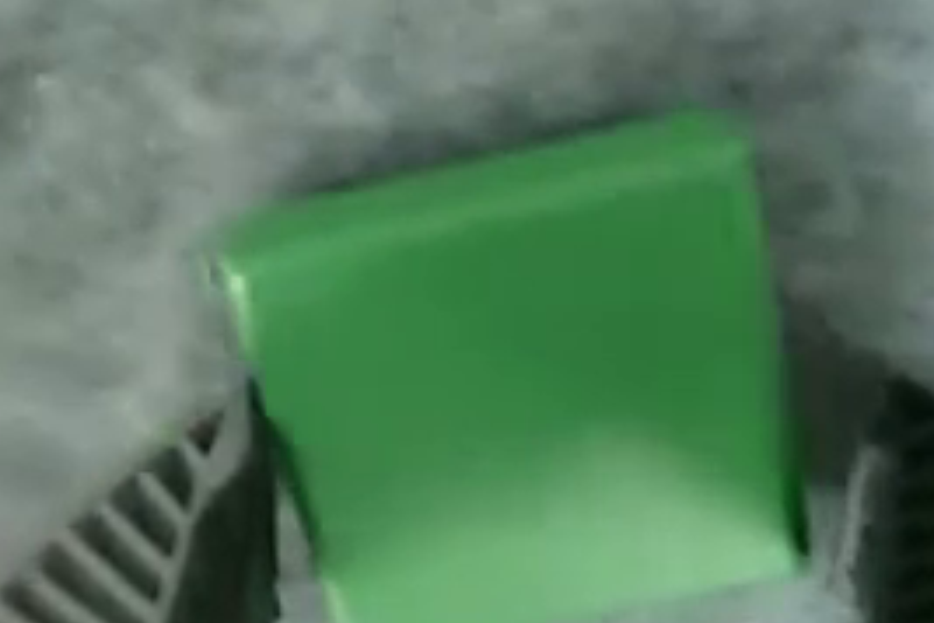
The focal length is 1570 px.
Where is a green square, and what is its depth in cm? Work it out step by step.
Pixel: (515, 355)
Opposite edges: (285, 445), (776, 336)
Size in the image = √((776 - 285)² + (445 - 336)²) = 503 px
True size ≈ 3.5 cm
Distance from the camera = focal length · true size / size in the image = 1570 · 3.5 / 503 = 10.9 cm
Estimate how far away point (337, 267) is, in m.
0.106
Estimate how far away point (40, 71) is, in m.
0.108
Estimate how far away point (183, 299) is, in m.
0.115
